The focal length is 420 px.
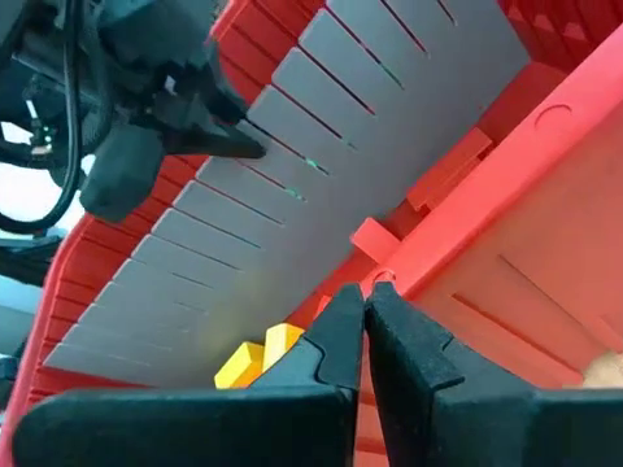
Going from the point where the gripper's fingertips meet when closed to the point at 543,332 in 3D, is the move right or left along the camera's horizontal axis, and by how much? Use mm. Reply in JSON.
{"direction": "right", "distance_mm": 94}

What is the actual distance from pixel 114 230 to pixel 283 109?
289 millimetres

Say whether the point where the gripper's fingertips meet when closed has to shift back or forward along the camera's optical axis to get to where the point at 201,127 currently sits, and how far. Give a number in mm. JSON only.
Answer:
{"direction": "forward", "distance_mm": 167}

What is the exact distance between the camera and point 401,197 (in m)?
0.410

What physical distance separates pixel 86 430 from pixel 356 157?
1.138 ft

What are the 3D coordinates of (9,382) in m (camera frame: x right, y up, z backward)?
(-0.508, -0.251, -0.732)

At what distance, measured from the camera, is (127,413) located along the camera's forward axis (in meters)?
0.035

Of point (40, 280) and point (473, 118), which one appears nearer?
point (473, 118)

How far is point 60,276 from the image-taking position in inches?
20.18

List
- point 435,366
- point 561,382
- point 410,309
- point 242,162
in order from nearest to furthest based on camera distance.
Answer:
point 435,366 < point 410,309 < point 561,382 < point 242,162

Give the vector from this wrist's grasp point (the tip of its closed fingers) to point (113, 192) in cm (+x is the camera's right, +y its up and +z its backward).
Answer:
(-12.8, 4.2, -13.7)

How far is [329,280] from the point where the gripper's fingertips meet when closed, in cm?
34.0

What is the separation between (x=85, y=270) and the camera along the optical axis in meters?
0.520

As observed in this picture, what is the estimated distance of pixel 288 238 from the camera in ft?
1.304

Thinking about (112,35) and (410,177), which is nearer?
(112,35)

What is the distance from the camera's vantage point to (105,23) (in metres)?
0.238

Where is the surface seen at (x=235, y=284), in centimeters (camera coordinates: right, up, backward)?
(-7.3, -4.9, -41.4)

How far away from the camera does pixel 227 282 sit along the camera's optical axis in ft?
1.341

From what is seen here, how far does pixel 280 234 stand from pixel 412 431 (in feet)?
1.079

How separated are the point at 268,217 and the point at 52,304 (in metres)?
0.299

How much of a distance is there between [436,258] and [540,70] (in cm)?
30.2

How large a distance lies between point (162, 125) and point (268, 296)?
22.6 cm

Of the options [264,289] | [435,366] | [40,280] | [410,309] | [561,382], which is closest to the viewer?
[435,366]

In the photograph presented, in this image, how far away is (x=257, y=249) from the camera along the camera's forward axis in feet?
1.296

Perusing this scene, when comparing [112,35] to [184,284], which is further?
[184,284]

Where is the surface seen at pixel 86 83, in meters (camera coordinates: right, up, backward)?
(-0.129, 0.086, -0.248)

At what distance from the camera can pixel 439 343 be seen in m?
0.071
